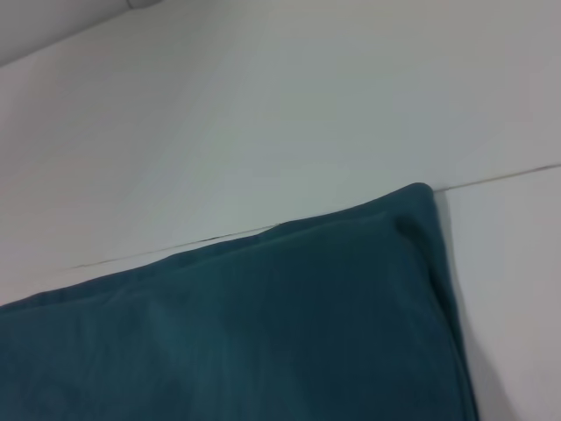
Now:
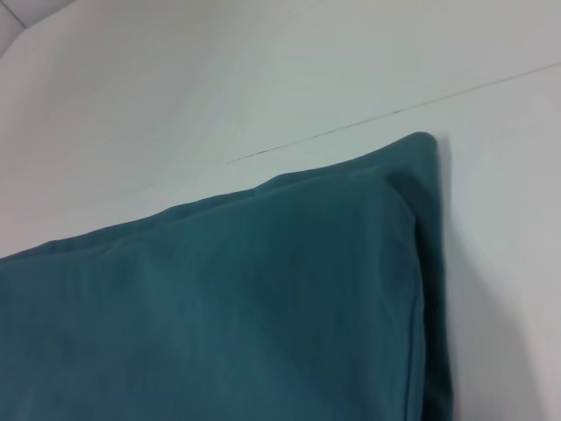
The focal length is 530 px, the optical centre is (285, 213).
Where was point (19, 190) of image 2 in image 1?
out of view
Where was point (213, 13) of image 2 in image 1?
[175, 83]
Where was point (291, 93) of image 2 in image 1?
[246, 179]
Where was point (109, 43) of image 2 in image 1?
[71, 101]
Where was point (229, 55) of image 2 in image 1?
[189, 130]
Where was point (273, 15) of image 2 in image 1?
[233, 94]
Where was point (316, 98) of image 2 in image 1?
[269, 187]
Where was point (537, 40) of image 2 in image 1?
[470, 155]
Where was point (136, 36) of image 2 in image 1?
[98, 97]
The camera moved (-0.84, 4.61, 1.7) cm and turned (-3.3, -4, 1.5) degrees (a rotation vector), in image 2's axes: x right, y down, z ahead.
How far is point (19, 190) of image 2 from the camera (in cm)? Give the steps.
Same point in image 1: out of view, so can't triangulate
Estimated depth ≈ 62.9 cm
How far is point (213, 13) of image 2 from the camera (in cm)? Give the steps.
Same point in image 1: (175, 83)
Lens distortion: small
Corrected for the turn = (175, 83) rotated by (3.3, 4, -1.5) degrees = (208, 54)
Disparity in y = 54 - 13 = 41 px
Pixels from centre = 54 - 213 = -159 px
Depth = (focal length · move down - pixels from centre · move ahead) / disparity = (530 · 4.61 - (-159) · 1.7) / 41 = (2443.3 - (-270.3)) / 41 = 2713.6 / 41 = 66.2 cm
